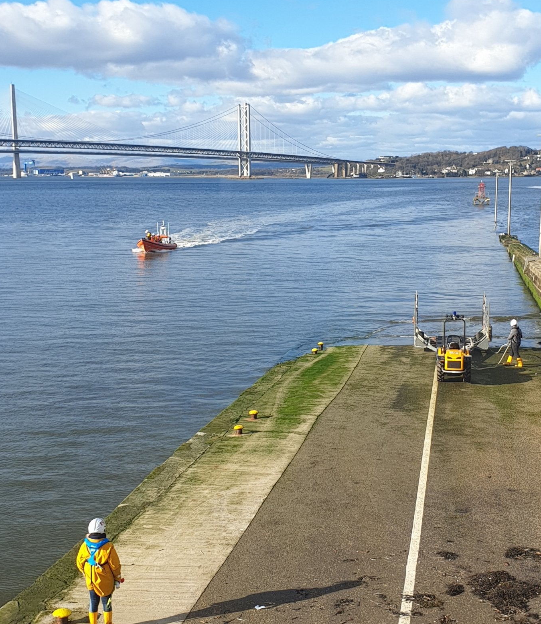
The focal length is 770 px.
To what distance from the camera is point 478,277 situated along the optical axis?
44.6 metres

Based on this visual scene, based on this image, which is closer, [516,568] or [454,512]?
[516,568]

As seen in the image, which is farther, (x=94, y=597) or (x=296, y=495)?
(x=296, y=495)

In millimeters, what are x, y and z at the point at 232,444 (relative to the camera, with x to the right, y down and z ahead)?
(-787, 2752, 16058)

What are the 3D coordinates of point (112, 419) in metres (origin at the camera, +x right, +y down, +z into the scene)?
(-4.04, 2.74, 19.88)

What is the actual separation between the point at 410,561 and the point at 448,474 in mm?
3530

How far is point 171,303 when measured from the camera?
37620mm

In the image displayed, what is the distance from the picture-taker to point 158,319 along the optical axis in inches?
1325

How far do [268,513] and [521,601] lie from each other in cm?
432

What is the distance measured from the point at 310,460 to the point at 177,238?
6032 centimetres

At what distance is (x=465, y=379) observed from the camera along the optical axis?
20.0 meters

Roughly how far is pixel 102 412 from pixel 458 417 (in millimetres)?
9268

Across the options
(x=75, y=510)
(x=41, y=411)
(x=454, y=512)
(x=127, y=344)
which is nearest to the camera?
(x=454, y=512)

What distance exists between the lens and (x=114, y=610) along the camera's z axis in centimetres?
964

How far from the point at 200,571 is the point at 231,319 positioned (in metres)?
23.1

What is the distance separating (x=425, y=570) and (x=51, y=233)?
73.7 m

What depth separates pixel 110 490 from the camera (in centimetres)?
1556

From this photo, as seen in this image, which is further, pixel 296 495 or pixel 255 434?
pixel 255 434

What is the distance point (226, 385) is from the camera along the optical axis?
75.8 feet

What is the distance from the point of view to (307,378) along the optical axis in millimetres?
21667

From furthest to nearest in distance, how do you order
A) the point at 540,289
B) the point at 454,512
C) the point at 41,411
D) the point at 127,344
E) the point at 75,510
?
the point at 540,289 → the point at 127,344 → the point at 41,411 → the point at 75,510 → the point at 454,512

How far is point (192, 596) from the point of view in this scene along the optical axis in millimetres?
9869

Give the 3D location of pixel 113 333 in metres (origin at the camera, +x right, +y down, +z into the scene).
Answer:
(-6.19, 0.85, 30.66)
